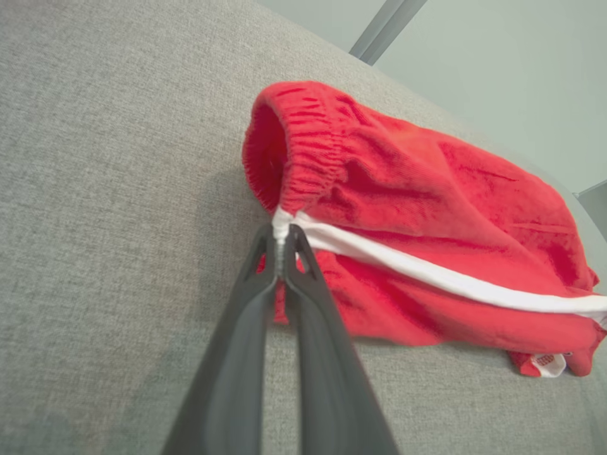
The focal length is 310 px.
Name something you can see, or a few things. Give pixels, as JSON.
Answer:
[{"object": "gathered waistband", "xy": [308, 158]}]

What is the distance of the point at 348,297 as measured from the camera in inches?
5.48

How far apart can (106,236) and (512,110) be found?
927 mm

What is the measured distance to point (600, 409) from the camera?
9.98 inches

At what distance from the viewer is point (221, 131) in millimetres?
162

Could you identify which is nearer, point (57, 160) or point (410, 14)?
point (57, 160)

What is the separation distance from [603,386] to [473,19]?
2.011 ft

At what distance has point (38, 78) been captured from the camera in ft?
0.392

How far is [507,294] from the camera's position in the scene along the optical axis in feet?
0.568

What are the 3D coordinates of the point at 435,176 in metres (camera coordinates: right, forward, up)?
(0.055, 0.136, 0.022)

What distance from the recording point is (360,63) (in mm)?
329

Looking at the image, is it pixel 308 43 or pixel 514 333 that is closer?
pixel 514 333

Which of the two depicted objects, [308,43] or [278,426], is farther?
[308,43]

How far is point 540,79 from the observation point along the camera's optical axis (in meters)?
0.706

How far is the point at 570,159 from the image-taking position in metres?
0.941

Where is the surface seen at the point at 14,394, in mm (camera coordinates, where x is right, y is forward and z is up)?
(-85, 80, -50)

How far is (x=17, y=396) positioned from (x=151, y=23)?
199 millimetres
